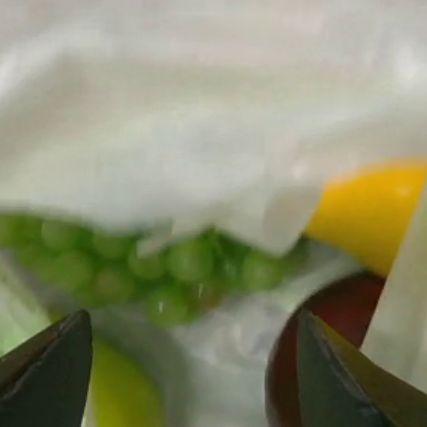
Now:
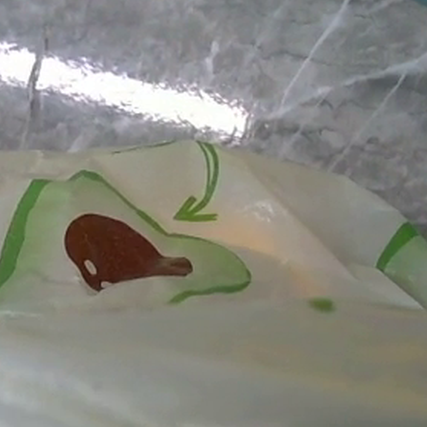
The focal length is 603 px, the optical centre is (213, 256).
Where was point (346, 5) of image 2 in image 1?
out of view
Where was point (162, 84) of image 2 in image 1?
out of view
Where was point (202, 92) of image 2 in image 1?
out of view
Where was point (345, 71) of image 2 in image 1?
out of view
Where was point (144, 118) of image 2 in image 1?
out of view
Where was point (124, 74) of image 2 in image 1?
out of view
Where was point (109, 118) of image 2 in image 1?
out of view
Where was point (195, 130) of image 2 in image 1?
out of view
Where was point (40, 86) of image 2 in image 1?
out of view
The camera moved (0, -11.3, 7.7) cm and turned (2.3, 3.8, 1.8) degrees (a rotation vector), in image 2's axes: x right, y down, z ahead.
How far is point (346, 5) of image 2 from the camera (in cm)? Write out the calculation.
Same point in image 1: out of view, so can't triangulate
Estimated depth: about 17.2 cm
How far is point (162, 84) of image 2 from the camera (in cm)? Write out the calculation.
Same point in image 1: out of view, so can't triangulate
Estimated depth: about 18.2 cm
